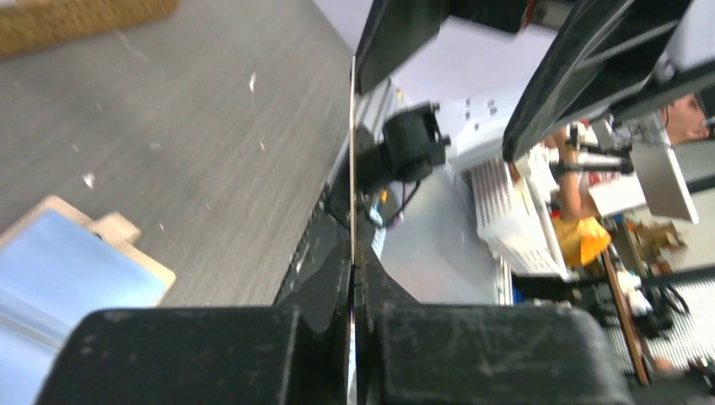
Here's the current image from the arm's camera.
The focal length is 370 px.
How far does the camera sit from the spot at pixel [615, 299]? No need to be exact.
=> The depth is 2.58 metres.
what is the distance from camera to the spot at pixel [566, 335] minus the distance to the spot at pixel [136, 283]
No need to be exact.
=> Approximately -0.24 metres.
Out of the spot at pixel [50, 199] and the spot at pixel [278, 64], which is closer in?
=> The spot at pixel [50, 199] is the nearer one.
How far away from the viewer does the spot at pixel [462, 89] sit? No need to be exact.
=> The camera is 0.74 metres from the spot at pixel [462, 89].
